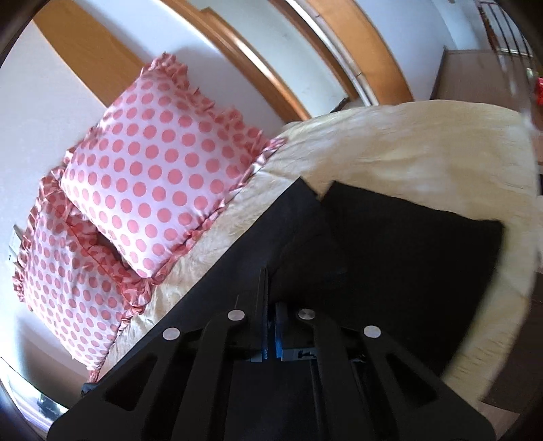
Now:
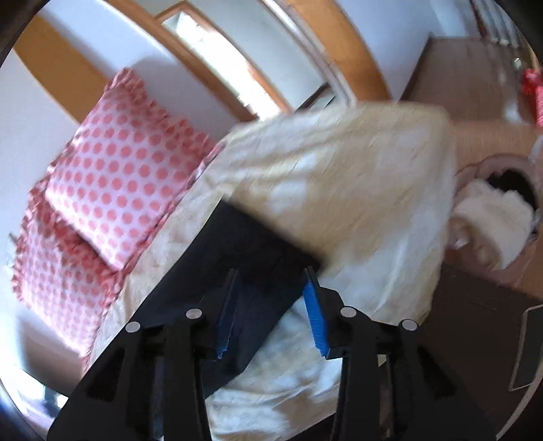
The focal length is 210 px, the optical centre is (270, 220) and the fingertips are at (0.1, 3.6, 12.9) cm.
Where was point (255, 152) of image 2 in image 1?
[348, 141]
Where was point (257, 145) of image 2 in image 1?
[345, 135]
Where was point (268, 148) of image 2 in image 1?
[365, 136]
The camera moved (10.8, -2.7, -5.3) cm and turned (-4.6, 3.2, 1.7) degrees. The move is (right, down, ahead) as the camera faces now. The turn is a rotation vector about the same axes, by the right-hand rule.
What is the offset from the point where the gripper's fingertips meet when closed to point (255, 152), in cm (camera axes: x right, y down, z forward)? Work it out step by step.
Same point in image 1: (348, 141)
Lens distortion: too large to triangulate
Depth ≈ 30.1 cm
Right of the camera ≈ -2.3 cm
Down from the camera ≈ -10.2 cm
From the fingertips = (right, down, depth) − fingertips = (-2.3, -10.2, 30.1) − (0.1, 3.6, 12.9) = (-2.4, -13.8, 17.2) cm
Is that point where the fingertips would close? no
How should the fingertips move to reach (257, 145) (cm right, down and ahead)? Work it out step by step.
Same point in image 1: (345, 135)
Lens distortion: too large to triangulate
Depth ≈ 31.2 cm
Right of the camera ≈ -2.1 cm
Down from the camera ≈ -11.8 cm
From the fingertips = (right, down, depth) − fingertips = (-2.1, -11.8, 31.2) − (0.1, 3.6, 12.9) = (-2.2, -15.4, 18.3) cm
Is that point where the fingertips would close? no
